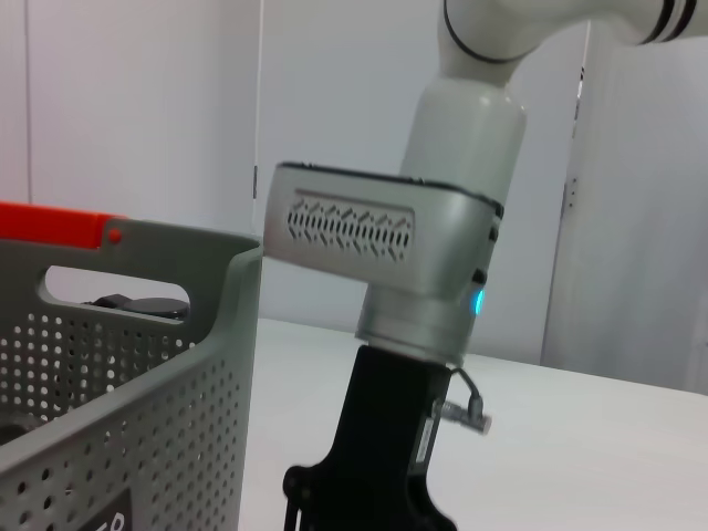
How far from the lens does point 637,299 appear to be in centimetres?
84.0

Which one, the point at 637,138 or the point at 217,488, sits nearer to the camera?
the point at 217,488

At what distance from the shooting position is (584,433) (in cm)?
62.3

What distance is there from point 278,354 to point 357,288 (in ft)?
0.542

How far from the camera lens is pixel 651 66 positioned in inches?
30.70

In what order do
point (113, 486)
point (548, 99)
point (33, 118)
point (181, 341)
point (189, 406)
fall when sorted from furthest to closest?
point (548, 99) > point (33, 118) > point (181, 341) > point (189, 406) > point (113, 486)

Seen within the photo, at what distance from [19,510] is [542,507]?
1.260ft

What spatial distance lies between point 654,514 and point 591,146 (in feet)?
1.489

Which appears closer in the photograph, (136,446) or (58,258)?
(136,446)

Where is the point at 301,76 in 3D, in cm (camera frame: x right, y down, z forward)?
(-5.7, -24.3, 85.1)

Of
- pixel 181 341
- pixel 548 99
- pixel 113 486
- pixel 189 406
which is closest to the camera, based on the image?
pixel 113 486

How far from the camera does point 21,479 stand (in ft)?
0.687

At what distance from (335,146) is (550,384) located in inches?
15.21

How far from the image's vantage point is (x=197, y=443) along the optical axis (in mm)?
319

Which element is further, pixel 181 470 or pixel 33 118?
pixel 33 118

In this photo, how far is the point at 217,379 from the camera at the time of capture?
0.329 m

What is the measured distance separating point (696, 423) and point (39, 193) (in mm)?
638

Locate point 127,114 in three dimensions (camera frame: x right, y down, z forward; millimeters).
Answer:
(-206, -146, 639)

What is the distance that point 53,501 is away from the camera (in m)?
0.226

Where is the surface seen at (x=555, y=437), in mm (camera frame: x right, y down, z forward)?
(188, 151, 611)

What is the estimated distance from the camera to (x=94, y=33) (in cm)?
58.3

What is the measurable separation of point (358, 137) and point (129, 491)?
64.1 centimetres

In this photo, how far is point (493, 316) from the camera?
2.789ft
